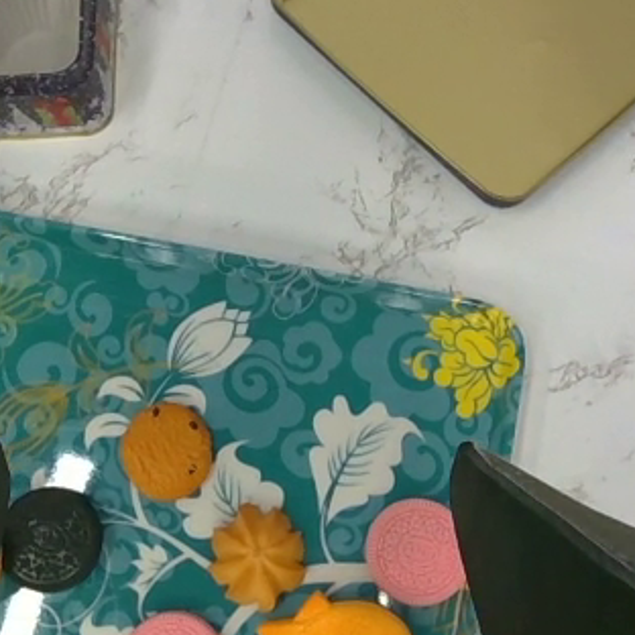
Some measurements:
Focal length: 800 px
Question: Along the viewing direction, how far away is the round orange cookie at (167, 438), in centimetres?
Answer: 35.5cm

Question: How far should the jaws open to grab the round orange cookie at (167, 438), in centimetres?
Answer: 4.0cm

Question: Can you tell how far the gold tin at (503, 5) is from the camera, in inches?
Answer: 15.6in

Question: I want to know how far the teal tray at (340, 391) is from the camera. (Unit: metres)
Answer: 0.360m

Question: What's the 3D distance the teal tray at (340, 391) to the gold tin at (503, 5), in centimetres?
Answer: 21.3cm

